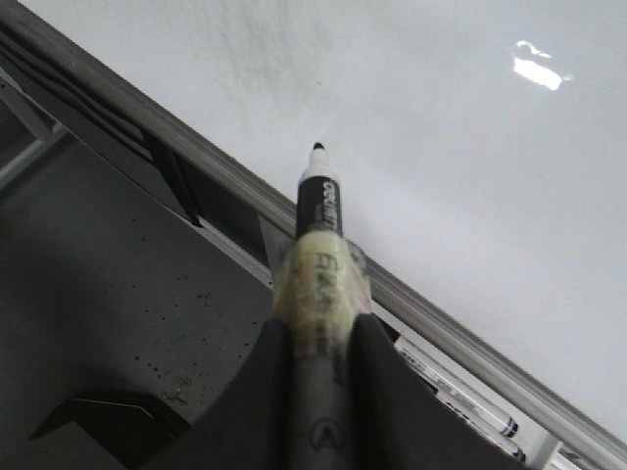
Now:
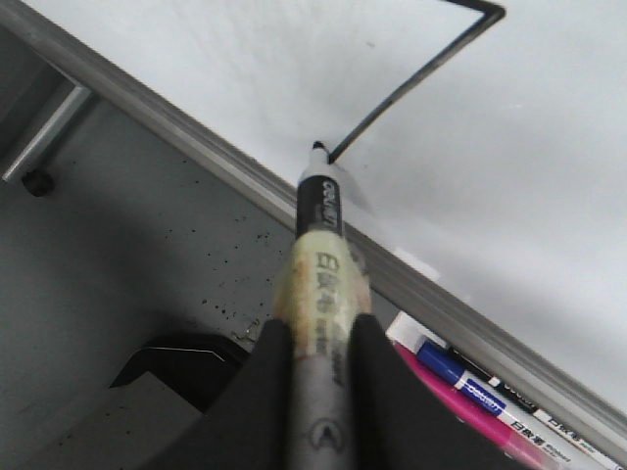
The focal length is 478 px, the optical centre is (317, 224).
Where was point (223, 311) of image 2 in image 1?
[155, 369]
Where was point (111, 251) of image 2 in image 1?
[45, 302]
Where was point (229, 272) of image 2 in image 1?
[166, 330]
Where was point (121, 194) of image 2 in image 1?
[65, 246]
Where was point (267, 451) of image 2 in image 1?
on the gripper
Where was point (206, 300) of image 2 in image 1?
[138, 356]
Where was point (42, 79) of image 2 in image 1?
[4, 131]
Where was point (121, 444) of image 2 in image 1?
out of view
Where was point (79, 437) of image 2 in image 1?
out of view
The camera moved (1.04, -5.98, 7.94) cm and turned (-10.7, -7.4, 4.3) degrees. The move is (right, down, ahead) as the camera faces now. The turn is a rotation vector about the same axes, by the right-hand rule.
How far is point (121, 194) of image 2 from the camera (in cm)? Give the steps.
Match in image 1: (65, 246)
Lens distortion: small
Corrected for the turn = (65, 246) rotated by (10.7, 7.4, -4.3) degrees = (137, 173)
Parallax in y = 173 - 194 = -21 px
Pixels from centre = 173 - 224 = -51 px
Depth = (focal length * move down - pixels from centre * move ahead) / parallax = (478 * (-5.98) - (-51) * 7.94) / (-21) = (-2858.44 - (-404.94)) / (-21) = -2453.5 / (-21) = 116.8 cm
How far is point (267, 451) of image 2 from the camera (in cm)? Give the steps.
Match in image 1: it moves with the camera, so can't triangulate
Depth by eye ~ 7.3 cm
